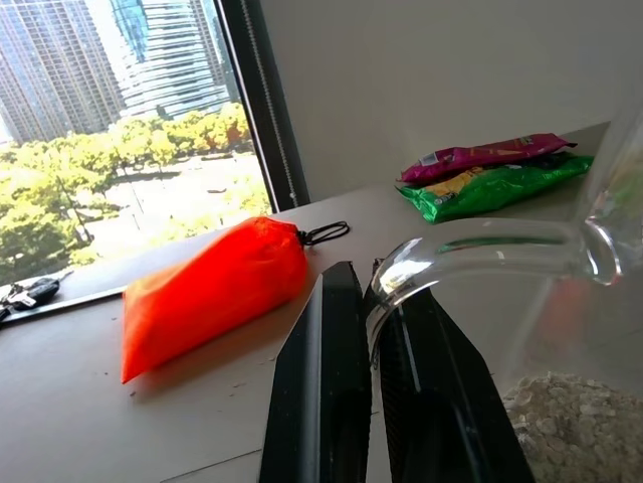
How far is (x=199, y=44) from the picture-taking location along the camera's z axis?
1076mm

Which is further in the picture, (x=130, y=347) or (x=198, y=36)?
(x=198, y=36)

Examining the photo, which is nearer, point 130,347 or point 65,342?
point 130,347

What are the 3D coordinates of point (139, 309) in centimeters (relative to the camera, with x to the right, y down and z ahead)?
(-14.6, 5.3, 31.4)

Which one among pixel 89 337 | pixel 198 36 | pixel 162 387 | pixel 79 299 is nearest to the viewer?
pixel 162 387

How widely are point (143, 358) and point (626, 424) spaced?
0.905ft

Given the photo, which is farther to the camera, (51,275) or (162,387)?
(51,275)

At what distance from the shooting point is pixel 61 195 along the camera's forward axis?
1164 mm

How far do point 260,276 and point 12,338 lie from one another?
0.902ft

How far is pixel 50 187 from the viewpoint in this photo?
1151 mm

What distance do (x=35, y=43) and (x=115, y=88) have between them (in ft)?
0.670

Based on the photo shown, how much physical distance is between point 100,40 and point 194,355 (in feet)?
3.548

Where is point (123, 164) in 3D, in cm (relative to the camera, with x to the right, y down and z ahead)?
(-59.1, -23.1, 116.2)

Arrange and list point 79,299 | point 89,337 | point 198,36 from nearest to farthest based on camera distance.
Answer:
point 89,337, point 79,299, point 198,36

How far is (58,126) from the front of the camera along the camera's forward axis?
3.593 ft

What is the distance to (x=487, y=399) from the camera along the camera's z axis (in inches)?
2.40

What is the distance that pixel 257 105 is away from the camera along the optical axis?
773 mm

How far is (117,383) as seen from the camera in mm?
284

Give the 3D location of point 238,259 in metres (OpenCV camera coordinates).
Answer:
(-0.067, 0.013, 0.316)

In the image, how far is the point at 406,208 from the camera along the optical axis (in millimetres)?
476

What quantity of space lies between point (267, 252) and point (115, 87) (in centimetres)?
102.3

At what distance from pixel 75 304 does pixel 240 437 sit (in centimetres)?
30.2

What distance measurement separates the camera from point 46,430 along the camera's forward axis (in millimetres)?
256
